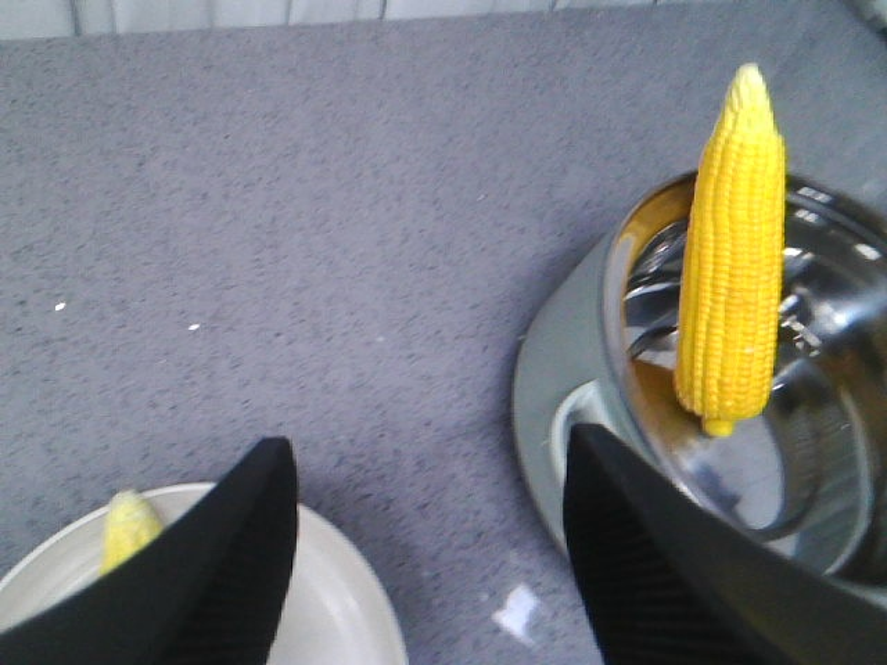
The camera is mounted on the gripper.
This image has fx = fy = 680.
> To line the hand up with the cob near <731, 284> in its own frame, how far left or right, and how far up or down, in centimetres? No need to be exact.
The in-plane displacement from the gripper axis to the cob near <731, 284> amounts to 15 cm to the right and 4 cm down.
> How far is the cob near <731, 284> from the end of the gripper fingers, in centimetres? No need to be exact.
I'd put it at 26 cm.
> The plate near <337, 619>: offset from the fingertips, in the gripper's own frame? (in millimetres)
The gripper should go 43 mm to the left, 195 mm down and 154 mm forward.
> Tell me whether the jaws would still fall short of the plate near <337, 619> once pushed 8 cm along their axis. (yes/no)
yes
